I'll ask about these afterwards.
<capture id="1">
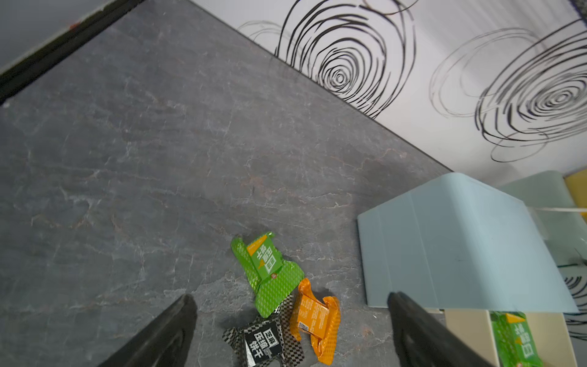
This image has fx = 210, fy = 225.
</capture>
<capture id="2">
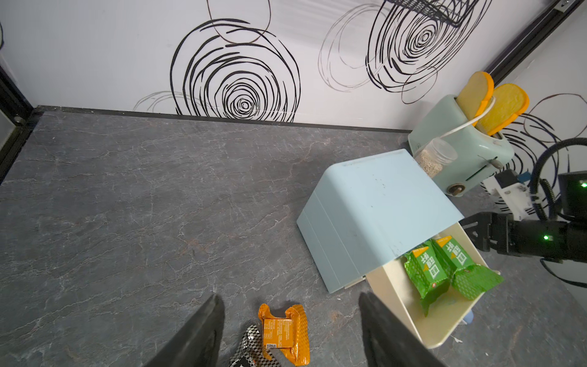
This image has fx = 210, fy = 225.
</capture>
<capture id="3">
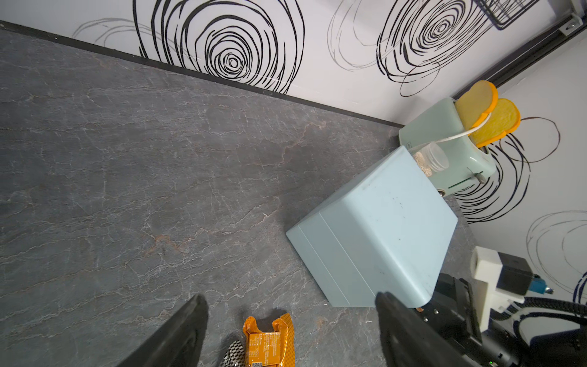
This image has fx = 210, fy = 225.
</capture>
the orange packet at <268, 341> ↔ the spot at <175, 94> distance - 38.7 cm
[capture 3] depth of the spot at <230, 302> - 27.1 cm
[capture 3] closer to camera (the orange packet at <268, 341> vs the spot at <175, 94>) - The orange packet at <268, 341>
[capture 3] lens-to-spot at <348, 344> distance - 32.2 cm
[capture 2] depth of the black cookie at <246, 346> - 26.9 cm
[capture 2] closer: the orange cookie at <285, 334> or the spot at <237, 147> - The orange cookie at <285, 334>
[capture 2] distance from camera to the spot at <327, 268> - 32.5 cm
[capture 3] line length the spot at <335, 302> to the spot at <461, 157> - 42.4 cm
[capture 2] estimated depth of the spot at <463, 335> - 36.8 cm
